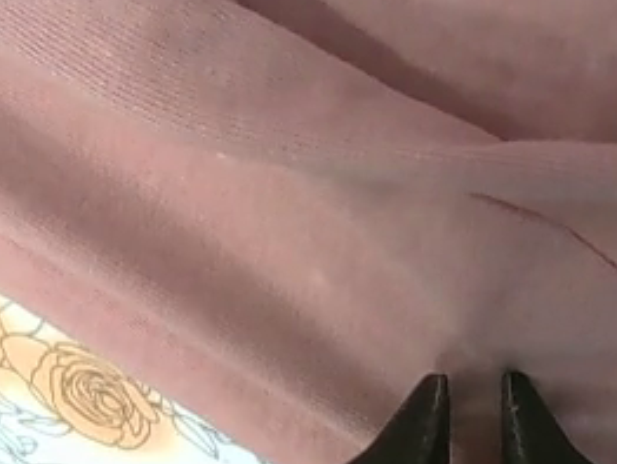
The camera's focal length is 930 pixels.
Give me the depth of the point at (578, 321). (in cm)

13.3 centimeters.

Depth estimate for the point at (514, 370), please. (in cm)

13.7 centimeters.

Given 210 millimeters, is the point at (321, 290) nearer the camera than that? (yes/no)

Yes.

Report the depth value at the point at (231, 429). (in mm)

178 millimeters.

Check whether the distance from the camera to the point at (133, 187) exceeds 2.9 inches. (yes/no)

Yes.

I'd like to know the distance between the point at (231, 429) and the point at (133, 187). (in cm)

4.9 centimeters.

